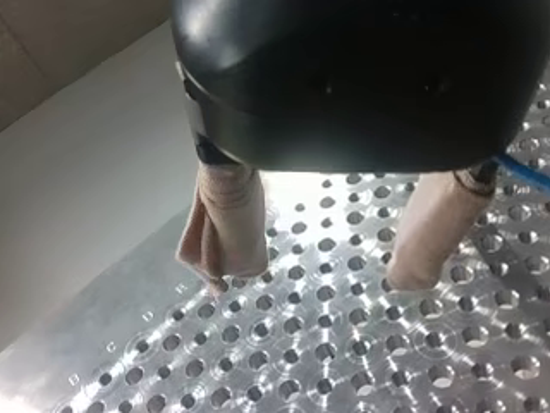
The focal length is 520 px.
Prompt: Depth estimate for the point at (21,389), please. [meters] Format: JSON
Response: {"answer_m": 0.25}

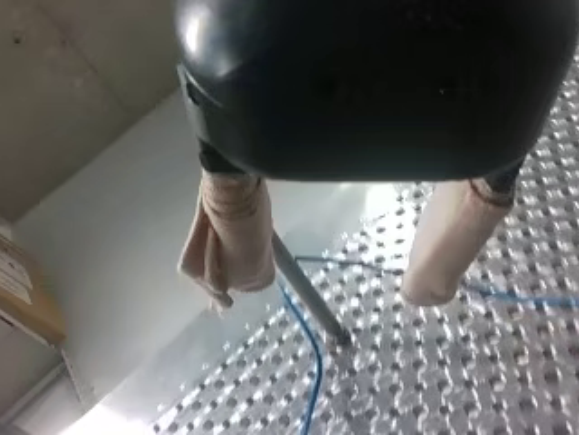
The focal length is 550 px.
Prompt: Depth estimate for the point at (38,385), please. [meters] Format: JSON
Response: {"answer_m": 1.55}

